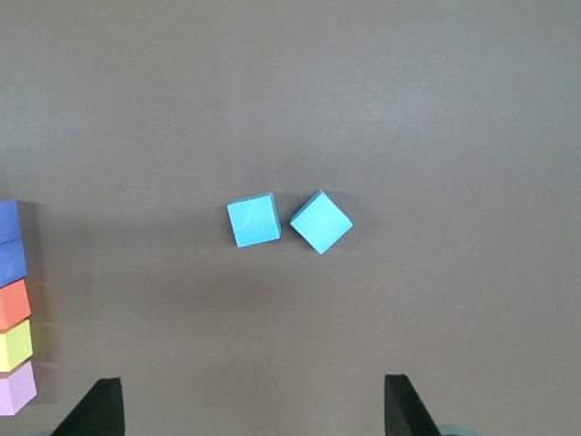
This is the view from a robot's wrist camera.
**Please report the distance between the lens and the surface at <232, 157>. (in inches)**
It's 25.4 in away.

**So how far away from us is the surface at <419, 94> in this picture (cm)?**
I'd say 62.0 cm.

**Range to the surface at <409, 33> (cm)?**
60.7 cm or so.

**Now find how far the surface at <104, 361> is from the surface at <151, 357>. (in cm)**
About 7.9 cm, straight-line.

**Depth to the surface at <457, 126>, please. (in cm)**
62.5 cm, roughly.

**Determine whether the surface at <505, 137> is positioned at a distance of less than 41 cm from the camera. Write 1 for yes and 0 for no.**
0

